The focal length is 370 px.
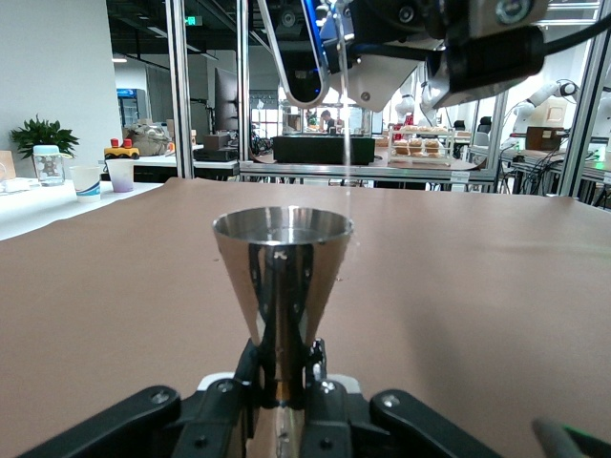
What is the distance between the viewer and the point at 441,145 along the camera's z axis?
192.5cm

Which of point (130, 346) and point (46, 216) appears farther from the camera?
point (46, 216)

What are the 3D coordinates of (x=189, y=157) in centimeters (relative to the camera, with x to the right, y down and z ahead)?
(-38.1, -24.1, 118.2)

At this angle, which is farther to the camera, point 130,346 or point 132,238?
point 132,238

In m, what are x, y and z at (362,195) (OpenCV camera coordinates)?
(0.149, -0.105, 1.026)

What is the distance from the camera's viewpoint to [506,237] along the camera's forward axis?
0.67 m

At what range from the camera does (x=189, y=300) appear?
412mm

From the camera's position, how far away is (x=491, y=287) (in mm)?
460

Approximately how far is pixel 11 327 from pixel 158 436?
0.34 metres

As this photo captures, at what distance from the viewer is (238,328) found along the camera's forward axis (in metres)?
0.36

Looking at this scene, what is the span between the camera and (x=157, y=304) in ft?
1.31

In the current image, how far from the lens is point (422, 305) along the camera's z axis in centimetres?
41.1

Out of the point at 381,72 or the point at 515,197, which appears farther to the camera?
the point at 515,197

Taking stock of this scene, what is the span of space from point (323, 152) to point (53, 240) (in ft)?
4.29

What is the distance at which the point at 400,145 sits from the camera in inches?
77.10

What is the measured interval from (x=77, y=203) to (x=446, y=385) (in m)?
0.92

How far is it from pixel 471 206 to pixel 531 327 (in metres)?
0.59
